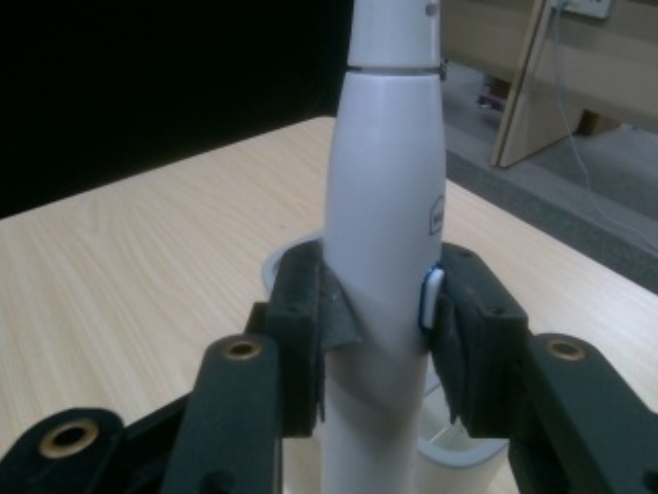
(1) How far does the toothbrush handle located at (383, 237) lie from the point of view of this shot?
Solution: Approx. 3.4 inches.
(2) Going by depth from the camera, is the spot at (202, 322) the nearer one relative to the spot at (278, 33)?
Solution: Yep.
(3) Find the distance between the spot at (580, 130) and the camera.
Solution: Approx. 74.6 inches.
(4) depth check: the spot at (245, 83) beyond the spot at (648, 167)?
Solution: Nope.
(5) depth of the spot at (461, 215)
Solution: Approx. 18.4 inches.
(6) Distance from camera to the spot at (476, 348): does it exceed 1 inch?
Solution: Yep.
